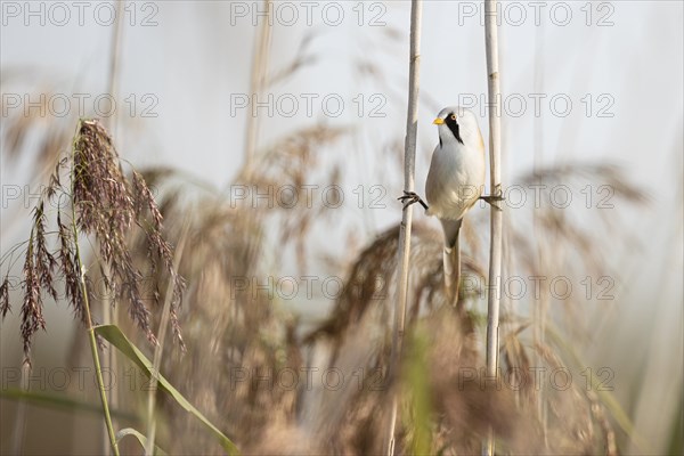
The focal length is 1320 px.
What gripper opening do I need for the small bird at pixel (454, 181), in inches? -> Approx. 2.3 in
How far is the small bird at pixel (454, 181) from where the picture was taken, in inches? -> Approx. 37.5 in
